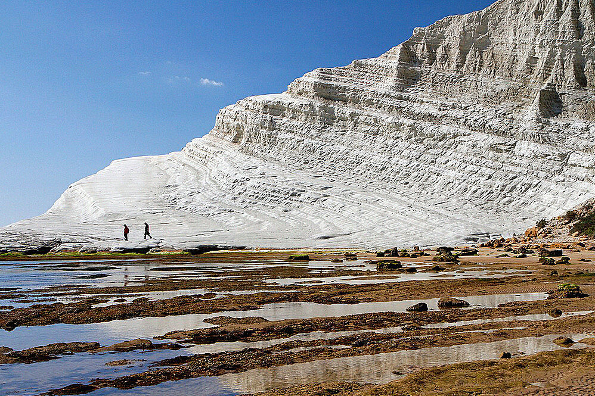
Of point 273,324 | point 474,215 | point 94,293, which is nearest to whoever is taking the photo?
point 273,324

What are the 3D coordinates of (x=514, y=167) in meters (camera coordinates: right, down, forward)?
(18.72, -2.67, 40.45)

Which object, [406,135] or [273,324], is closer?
[273,324]

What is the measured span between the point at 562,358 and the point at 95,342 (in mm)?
5811

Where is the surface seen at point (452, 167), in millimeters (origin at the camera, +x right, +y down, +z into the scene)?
(14082, -2820, 42877)

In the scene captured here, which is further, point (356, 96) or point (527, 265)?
point (356, 96)

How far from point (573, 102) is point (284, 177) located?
2850 centimetres

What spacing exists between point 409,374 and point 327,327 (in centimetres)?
256

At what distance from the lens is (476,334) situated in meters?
6.40

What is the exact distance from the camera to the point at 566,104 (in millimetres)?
44135

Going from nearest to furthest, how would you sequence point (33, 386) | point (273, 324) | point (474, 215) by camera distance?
point (33, 386)
point (273, 324)
point (474, 215)

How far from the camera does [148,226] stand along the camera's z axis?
1633 inches

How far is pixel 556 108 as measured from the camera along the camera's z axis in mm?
44276

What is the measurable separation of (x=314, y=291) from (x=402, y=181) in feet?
111

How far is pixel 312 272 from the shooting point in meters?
16.8

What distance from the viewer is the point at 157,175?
194 feet

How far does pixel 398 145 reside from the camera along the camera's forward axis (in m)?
46.9

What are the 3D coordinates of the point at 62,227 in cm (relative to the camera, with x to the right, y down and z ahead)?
(-2044, 260, 4172)

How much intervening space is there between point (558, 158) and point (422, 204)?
11.9 metres

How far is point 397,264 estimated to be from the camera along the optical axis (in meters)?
18.0

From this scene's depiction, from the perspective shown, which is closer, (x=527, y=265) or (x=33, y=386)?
(x=33, y=386)

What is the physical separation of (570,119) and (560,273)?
35.0 metres

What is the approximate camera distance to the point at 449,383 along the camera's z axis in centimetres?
434
